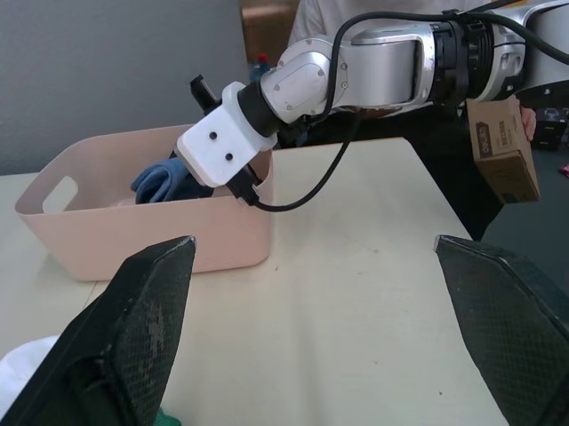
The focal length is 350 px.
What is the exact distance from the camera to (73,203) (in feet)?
1.304

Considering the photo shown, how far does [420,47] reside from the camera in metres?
0.238

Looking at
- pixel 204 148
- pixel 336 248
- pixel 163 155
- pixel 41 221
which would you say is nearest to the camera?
pixel 204 148

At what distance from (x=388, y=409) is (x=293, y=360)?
0.075 meters

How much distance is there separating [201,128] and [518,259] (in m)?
0.217

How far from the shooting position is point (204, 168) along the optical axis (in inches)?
9.75

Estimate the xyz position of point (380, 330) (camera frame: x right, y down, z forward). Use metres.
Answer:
(0.080, 0.097, 0.285)

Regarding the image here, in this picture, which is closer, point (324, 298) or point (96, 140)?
point (324, 298)

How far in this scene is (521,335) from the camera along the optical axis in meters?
0.066

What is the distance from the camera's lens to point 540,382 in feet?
0.203

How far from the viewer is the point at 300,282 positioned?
13.26 inches

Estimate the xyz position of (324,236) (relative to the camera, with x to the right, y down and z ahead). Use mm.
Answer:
(45, 27, 387)

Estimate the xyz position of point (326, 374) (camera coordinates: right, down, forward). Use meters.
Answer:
(0.032, 0.122, 0.261)

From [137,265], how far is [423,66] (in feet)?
0.789

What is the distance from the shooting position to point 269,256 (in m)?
0.371

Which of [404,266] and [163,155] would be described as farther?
[163,155]

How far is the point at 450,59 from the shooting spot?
0.245 metres

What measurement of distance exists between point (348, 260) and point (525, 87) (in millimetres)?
205

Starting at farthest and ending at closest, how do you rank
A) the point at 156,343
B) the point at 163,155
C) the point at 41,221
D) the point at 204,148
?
the point at 163,155 > the point at 41,221 > the point at 204,148 > the point at 156,343

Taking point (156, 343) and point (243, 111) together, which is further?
point (243, 111)

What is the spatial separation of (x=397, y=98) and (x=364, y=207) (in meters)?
0.184

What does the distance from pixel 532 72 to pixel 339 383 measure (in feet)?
0.861

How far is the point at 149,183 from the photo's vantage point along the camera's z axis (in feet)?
1.205
